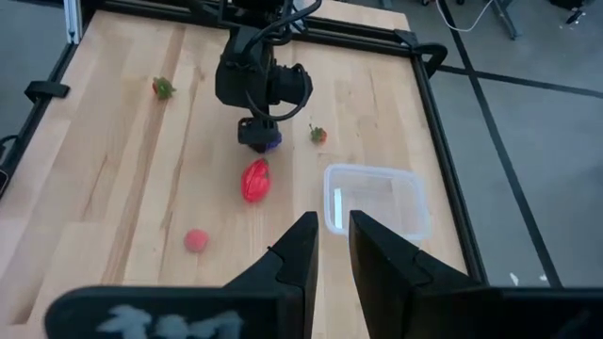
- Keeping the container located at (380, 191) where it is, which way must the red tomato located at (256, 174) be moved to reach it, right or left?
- right
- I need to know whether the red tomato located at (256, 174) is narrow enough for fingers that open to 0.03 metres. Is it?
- no
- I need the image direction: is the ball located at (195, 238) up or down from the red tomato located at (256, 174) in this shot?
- down
